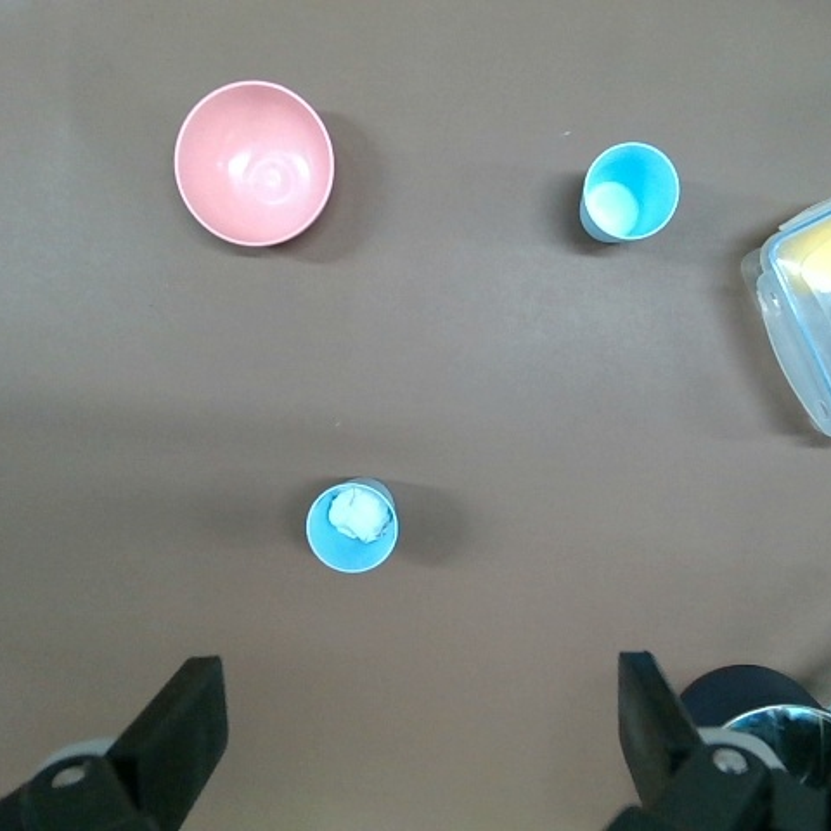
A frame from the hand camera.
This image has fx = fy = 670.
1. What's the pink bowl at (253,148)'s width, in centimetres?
13 centimetres
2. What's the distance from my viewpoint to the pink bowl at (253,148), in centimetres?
59 centimetres
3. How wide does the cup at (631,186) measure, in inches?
3 inches
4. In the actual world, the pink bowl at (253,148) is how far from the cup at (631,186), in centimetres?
33 centimetres
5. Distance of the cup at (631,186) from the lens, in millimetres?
591 millimetres
